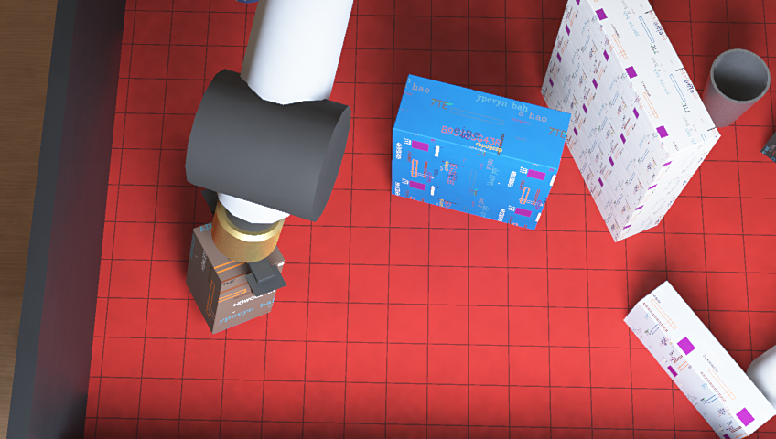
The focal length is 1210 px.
Operator: Of the box at pixel x=698, y=364 and the spot at pixel x=521, y=31, which has the smaller depth? Reply in plain English.
Robot: the box at pixel x=698, y=364
Operator: quick q: the spot at pixel x=641, y=382 under 2.9 feet from the cam? Yes or no?
Robot: no
Operator: Find the real distance, not the image one, between the cup at pixel x=736, y=83 and the spot at pixel x=469, y=208. Measure in feet. Roughly is fine. Reply in plain English.
Robot: I get 1 foot.
Operator: What distance separates the cup at pixel x=736, y=83 from the camera? Measure in feet. Roughly is fine. Reply in plain English.
Robot: Roughly 5 feet from the viewpoint.
Operator: From the camera, how far is the spot at pixel x=375, y=438? Measure in feet. Roughly is fine. Reply in plain English.
Robot: It's about 4 feet away.
Operator: I'm checking: the spot at pixel x=469, y=208 further than 1.9 feet from the camera? Yes or no?
Robot: yes
Operator: which is deeper the spot at pixel x=171, y=16 or the spot at pixel x=647, y=193
Reply in plain English.
Robot: The spot at pixel x=171, y=16.
Operator: depth from camera for the spot at pixel x=343, y=403
Measure in feet. Roughly is fine. Reply in plain English.
Robot: It's roughly 4 feet from the lens.
